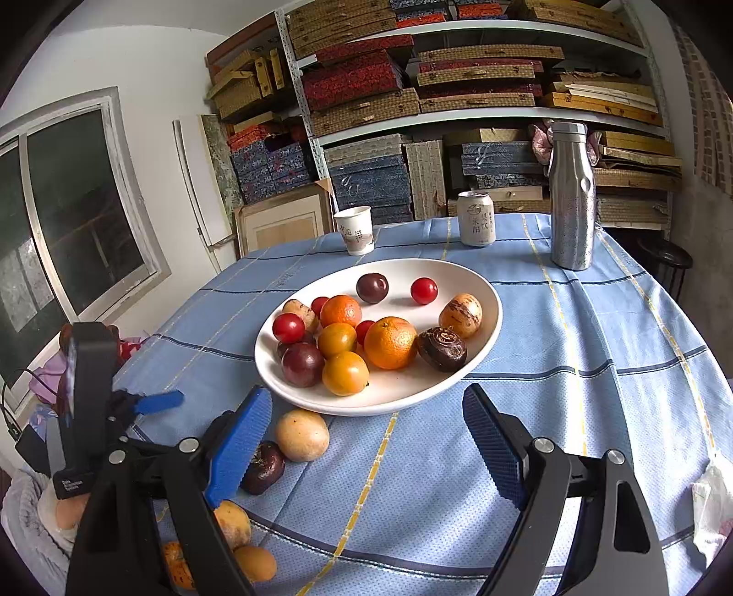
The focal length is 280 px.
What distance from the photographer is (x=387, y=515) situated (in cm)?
14.8

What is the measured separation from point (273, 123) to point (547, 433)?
193.6 centimetres

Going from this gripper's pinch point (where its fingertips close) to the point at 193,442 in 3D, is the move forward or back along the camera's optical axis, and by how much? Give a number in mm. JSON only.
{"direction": "back", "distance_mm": 57}

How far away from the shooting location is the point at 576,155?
0.825ft

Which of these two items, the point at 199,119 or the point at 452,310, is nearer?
the point at 452,310

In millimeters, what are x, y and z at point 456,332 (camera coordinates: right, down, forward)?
(78, 18, 242)

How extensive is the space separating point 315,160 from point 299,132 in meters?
0.299

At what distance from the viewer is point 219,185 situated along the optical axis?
4.637ft

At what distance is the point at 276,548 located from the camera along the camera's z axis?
0.437ft

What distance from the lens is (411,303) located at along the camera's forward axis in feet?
1.119

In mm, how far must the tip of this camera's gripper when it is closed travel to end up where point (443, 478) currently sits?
96

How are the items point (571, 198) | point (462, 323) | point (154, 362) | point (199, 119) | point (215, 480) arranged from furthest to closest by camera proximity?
point (199, 119)
point (154, 362)
point (571, 198)
point (462, 323)
point (215, 480)

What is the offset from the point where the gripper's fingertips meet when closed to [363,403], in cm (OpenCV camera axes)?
(-0.6, 3.7, 9.3)

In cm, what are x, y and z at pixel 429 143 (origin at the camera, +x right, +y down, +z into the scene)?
(28.6, -79.1, 113.0)

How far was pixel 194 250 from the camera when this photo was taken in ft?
4.383

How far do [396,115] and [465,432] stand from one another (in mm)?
1303

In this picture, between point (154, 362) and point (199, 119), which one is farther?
point (199, 119)

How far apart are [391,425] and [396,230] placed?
1.560ft

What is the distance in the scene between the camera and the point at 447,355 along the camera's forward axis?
214 mm

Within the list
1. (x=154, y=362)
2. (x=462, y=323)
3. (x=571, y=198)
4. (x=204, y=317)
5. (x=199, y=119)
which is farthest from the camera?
(x=199, y=119)

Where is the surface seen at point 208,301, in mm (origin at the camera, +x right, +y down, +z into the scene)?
(-335, -23, 522)

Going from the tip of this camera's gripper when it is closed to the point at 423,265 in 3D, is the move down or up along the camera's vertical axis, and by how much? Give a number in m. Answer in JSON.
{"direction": "up", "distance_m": 0.099}

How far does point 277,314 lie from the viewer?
1.096 feet

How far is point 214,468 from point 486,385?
213 millimetres

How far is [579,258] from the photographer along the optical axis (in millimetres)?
317

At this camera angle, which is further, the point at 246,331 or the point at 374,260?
the point at 374,260

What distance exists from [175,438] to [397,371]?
250 mm
